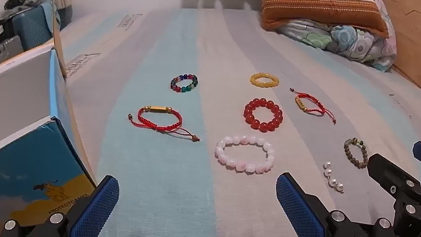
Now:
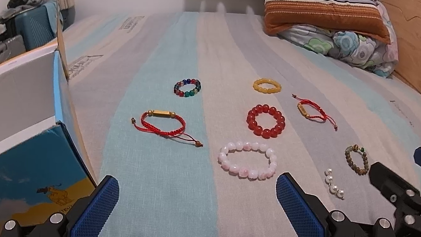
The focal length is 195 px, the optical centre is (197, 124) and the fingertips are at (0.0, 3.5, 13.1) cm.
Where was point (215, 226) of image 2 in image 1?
[212, 222]
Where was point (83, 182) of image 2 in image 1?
[80, 179]
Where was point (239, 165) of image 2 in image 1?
[236, 159]
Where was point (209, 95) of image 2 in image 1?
[207, 90]
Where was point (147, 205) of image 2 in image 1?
[145, 202]
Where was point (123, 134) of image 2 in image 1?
[120, 131]
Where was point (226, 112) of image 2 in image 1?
[224, 107]
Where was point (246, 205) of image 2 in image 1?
[244, 200]
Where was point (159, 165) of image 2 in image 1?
[156, 161]
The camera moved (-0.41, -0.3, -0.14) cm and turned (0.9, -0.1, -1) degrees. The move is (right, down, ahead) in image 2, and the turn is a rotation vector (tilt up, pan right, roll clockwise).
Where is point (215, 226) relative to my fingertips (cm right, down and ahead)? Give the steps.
Match in image 1: (212, 222)
Lens distortion: too large to triangulate
Depth: about 17.5 cm
Right of the camera: about 1.8 cm
Down from the camera: about 10.2 cm
Offset = (right, down, depth) - fingertips = (1.8, 10.2, 17.5) - (0.0, 3.5, 13.1) = (1.8, 6.7, 4.4) cm
Is that point where the fingertips would close? no
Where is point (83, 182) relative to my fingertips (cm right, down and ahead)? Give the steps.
Match in image 1: (80, 179)
Lens distortion: too large to triangulate
Depth: about 15.1 cm
Right of the camera: about -10.4 cm
Down from the camera: about 5.4 cm
Offset = (right, down, depth) - fingertips = (-10.4, 5.4, 15.1) - (0.0, 3.5, 13.1) = (-10.4, 1.9, 2.0) cm
Is that point where the fingertips would close? no
